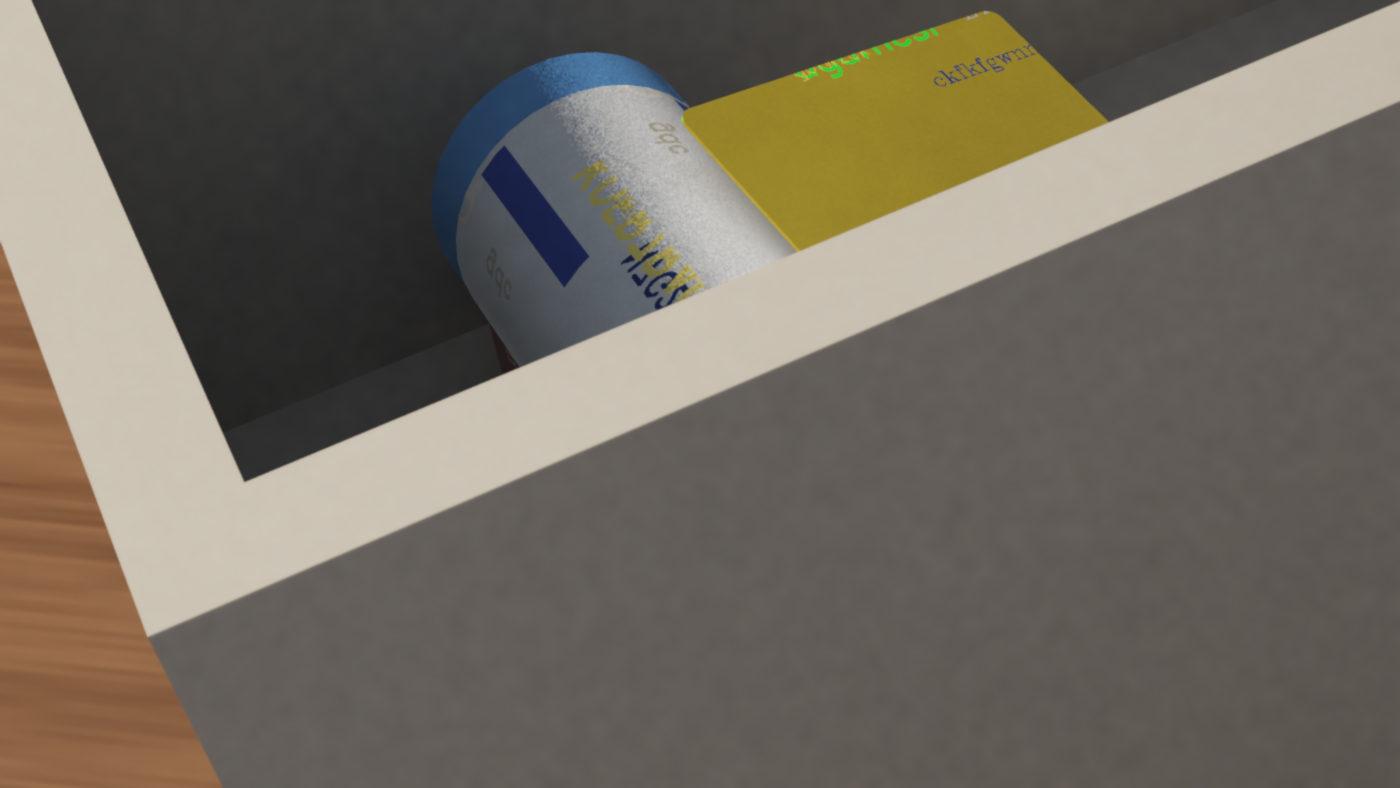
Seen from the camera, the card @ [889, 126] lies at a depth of 43 centimetres.
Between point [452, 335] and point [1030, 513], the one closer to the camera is point [1030, 513].
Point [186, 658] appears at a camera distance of 21 centimetres.
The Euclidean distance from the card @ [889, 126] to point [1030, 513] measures 18 centimetres.
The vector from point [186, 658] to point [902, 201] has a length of 23 centimetres.
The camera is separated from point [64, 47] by 44 centimetres.
